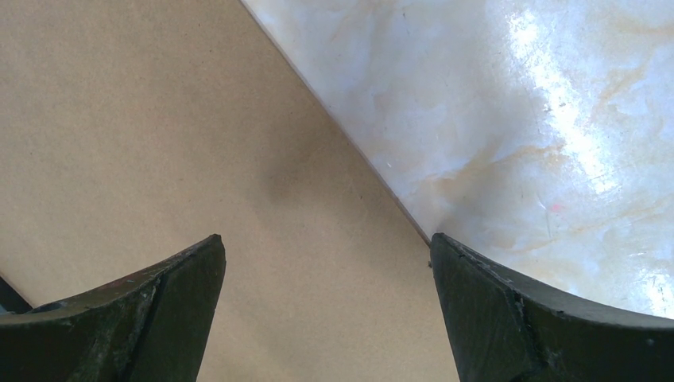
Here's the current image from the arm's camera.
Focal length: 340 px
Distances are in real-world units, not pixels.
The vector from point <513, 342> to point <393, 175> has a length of 0.079 meters.
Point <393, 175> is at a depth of 0.145 meters.
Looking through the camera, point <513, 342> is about 0.082 meters away.
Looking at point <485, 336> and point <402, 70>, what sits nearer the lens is point <485, 336>.
